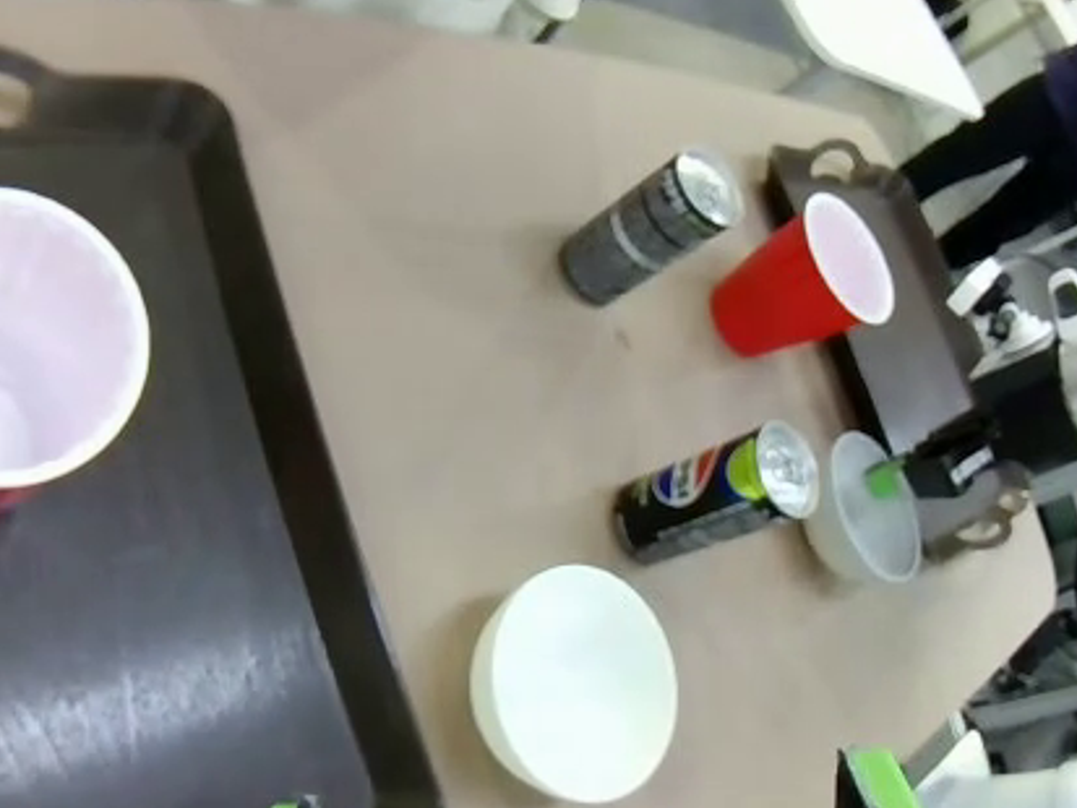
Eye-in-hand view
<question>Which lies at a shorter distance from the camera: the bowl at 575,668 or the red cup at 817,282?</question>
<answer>Pretty sure it's the bowl.</answer>
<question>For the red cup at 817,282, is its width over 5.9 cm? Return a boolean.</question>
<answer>true</answer>
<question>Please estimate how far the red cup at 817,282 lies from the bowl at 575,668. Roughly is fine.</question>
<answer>They're about 0.31 m apart.</answer>
